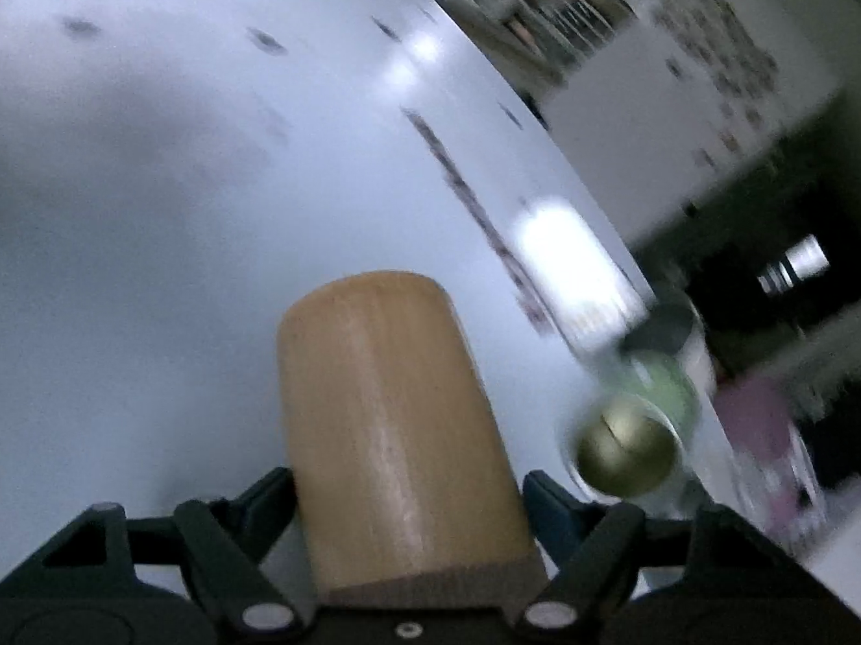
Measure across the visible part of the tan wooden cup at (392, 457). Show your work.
Real span ≈ 5.7 cm
Endpoints: (297, 489), (496, 424)
Span in the image = √((496 − 297)² + (489 − 424)²) = 209 px
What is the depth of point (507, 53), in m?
2.158
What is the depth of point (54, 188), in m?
0.149
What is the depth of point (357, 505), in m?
0.113
